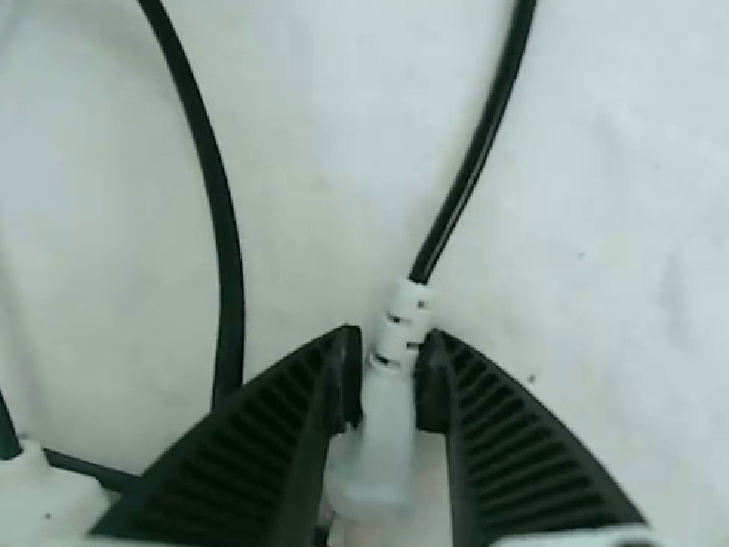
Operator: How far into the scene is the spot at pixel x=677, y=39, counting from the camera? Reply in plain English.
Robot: Somewhere near 4 inches.
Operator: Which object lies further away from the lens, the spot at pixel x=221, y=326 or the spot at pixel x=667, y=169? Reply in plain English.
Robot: Farther: the spot at pixel x=221, y=326
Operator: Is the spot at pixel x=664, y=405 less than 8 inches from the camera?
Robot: yes
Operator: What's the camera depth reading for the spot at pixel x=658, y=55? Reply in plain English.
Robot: It's roughly 4 inches from the lens.
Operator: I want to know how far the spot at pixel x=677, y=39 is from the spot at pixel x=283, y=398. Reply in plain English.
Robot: Roughly 3 inches.
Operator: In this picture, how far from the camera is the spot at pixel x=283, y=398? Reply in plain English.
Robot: Roughly 4 inches.
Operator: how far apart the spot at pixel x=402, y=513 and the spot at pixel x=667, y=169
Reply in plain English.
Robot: Straight line: 3 inches.
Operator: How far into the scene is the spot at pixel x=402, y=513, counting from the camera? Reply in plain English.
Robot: Somewhere near 5 inches.
